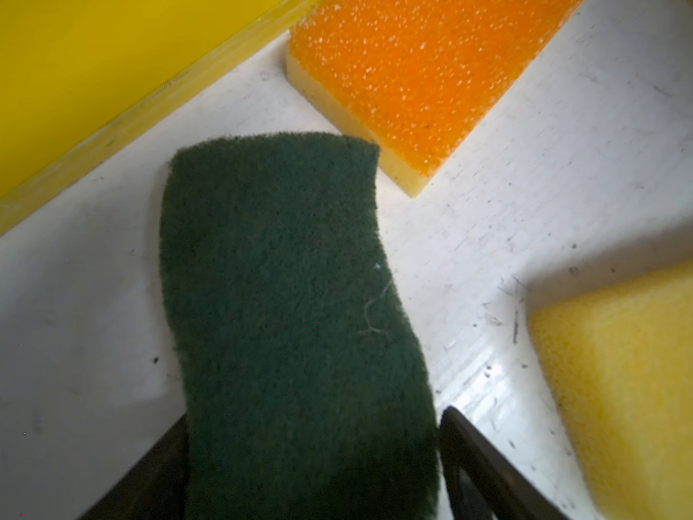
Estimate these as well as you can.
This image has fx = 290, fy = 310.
Input: Check which of the spot at pixel (432, 200) and the wavy sponge located at (294, 315) is farther from the camera. Reply in plain English.
Output: Between the spot at pixel (432, 200) and the wavy sponge located at (294, 315), the more distant from the lens is the spot at pixel (432, 200).
Input: Depth reading at the spot at pixel (12, 373)? Reply in plain English.
Output: The spot at pixel (12, 373) has a depth from the camera of 0.089 meters.
Input: camera to the spot at pixel (583, 478) distance pls
Reply in plain English.
Output: Along the camera's viewing axis, the spot at pixel (583, 478) is 0.110 meters out.
Input: Which is nearer in depth, the spot at pixel (323, 260) or the spot at pixel (504, 309)? Reply in plain English.
Output: Weighing the spot at pixel (323, 260) against the spot at pixel (504, 309) for camera distance, the nearer is the spot at pixel (323, 260).
